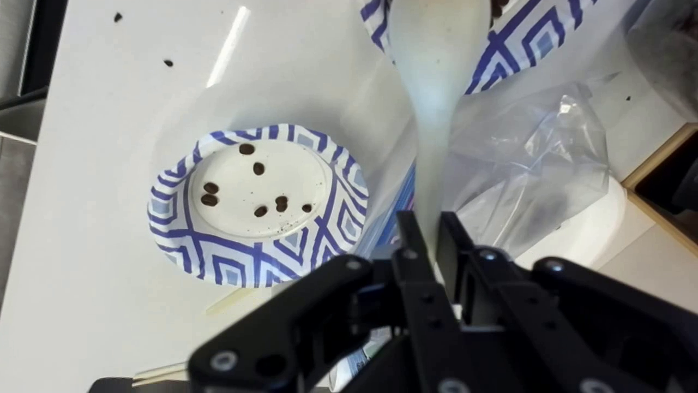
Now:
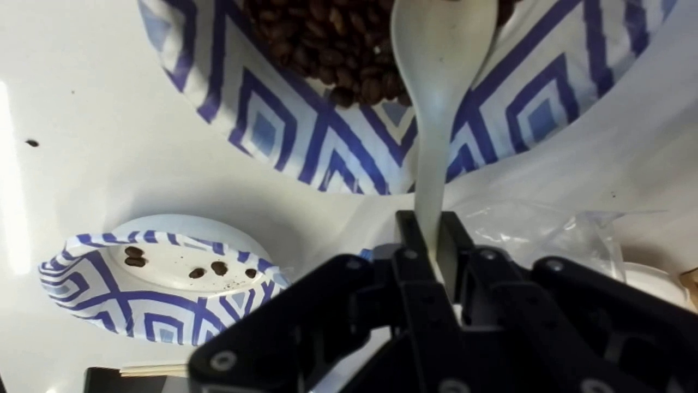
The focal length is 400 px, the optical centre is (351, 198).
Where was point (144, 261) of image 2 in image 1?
[216, 200]
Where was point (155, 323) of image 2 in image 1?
[221, 264]
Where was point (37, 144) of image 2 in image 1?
[171, 63]
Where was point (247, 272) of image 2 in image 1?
[304, 207]
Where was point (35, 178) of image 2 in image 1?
[153, 102]
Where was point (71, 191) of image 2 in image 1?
[179, 116]
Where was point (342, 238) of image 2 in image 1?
[389, 161]
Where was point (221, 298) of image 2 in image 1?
[275, 241]
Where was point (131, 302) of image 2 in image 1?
[201, 243]
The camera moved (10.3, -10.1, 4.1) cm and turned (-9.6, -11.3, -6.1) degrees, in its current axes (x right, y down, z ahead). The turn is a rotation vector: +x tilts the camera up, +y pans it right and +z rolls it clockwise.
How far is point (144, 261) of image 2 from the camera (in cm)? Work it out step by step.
Match in image 1: (216, 200)
Lens distortion: small
Corrected for the turn = (216, 200) rotated by (9.6, 11.3, 6.1) degrees = (302, 124)
Disparity in x = 302 - 144 = 158 px
Pixels from centre = 302 - 351 = -49 px
Depth = (focal length × move right - pixels from centre × move ahead) / disparity = (400 × 10.3 - (-49) × 4.1) / 158 = (4120 - (-200.9)) / 158 = 4320.9 / 158 = 27.3 cm
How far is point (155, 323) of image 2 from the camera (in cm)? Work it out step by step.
Match in image 1: (221, 264)
Lens distortion: small
Corrected for the turn = (221, 264) rotated by (9.6, 11.3, 6.1) degrees = (303, 186)
Disparity in x = 303 - 155 = 148 px
Pixels from centre = 303 - 351 = -48 px
Depth = (focal length × move right - pixels from centre × move ahead) / disparity = (400 × 10.3 - (-48) × 4.1) / 148 = (4120 - (-196.8)) / 148 = 4316.8 / 148 = 29.2 cm
